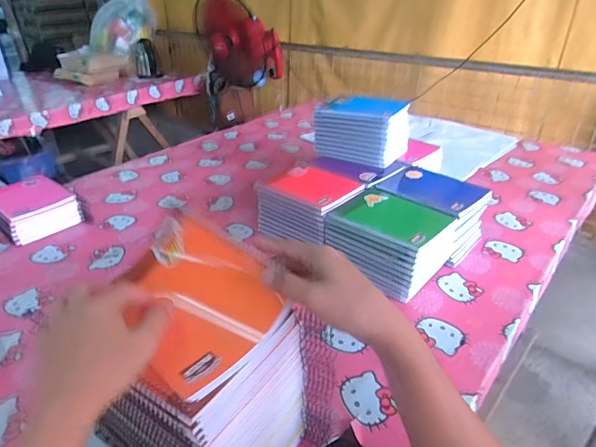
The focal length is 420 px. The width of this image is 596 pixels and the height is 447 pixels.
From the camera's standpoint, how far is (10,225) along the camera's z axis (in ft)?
3.143

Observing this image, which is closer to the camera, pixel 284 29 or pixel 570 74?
pixel 570 74

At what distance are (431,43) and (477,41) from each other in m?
0.221

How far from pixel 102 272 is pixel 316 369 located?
0.603m

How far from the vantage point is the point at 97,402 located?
0.311 metres

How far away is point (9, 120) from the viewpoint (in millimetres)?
1981

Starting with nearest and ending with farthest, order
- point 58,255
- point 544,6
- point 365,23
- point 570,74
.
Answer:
point 58,255 → point 570,74 → point 544,6 → point 365,23

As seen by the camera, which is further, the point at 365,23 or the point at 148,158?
the point at 365,23

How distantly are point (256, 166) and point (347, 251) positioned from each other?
2.081 feet

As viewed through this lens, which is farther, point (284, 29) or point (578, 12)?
point (284, 29)

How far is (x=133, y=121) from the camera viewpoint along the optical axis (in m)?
2.573

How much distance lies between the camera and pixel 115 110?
234.4 cm

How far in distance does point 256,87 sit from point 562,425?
2168mm

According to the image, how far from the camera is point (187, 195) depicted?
3.928 feet

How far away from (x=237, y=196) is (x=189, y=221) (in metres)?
0.164

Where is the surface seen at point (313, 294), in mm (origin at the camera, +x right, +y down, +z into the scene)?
(13, 60, 351)

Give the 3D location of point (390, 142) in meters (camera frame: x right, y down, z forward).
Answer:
(0.247, -0.215, 1.102)

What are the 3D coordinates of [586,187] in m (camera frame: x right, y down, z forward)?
(0.843, -0.104, 1.206)

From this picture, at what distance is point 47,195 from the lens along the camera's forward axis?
1064mm

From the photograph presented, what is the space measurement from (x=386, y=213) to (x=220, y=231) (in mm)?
407

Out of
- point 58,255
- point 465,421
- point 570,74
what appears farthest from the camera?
point 570,74

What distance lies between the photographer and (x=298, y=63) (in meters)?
2.190

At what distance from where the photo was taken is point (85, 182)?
1.257 meters
